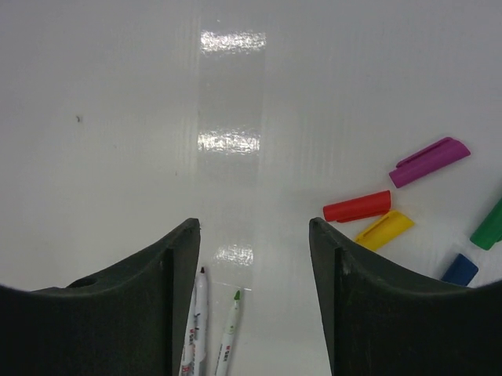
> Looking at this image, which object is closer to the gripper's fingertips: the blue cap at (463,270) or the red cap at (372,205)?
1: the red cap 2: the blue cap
1
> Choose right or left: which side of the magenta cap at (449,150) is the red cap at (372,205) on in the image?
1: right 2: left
2
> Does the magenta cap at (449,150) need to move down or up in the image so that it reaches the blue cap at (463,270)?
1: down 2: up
1
